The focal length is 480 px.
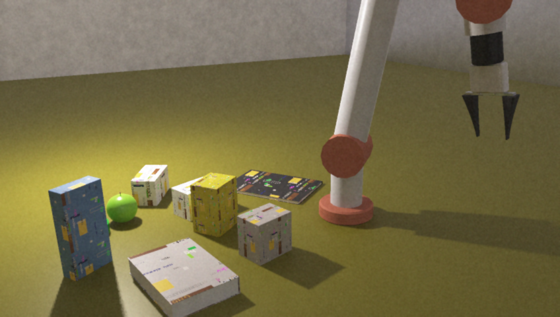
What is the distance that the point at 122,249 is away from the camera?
1.042 metres

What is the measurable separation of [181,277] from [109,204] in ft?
1.236

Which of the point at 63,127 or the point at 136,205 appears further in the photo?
the point at 63,127

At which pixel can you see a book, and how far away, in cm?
[276, 186], 135.6 cm

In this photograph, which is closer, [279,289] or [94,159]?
[279,289]

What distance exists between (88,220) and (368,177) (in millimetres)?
823

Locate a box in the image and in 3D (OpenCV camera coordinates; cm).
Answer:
(214, 204), at (-14.7, 10.3, 106.7)

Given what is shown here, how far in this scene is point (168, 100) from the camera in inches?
103.84

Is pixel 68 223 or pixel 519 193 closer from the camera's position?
pixel 68 223

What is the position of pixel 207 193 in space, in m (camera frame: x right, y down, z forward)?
(-0.163, 0.078, 1.066)

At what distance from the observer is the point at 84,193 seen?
913mm

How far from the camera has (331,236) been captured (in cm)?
108.6

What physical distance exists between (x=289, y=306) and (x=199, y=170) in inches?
30.49

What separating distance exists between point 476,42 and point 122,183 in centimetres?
103.1

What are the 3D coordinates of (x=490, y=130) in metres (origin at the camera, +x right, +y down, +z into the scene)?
(0.852, -0.113, 1.924)

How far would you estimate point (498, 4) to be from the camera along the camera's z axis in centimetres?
88.0

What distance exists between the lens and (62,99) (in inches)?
106.61

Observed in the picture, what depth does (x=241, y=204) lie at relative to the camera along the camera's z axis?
126.5 centimetres

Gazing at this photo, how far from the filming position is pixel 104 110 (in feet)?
7.888
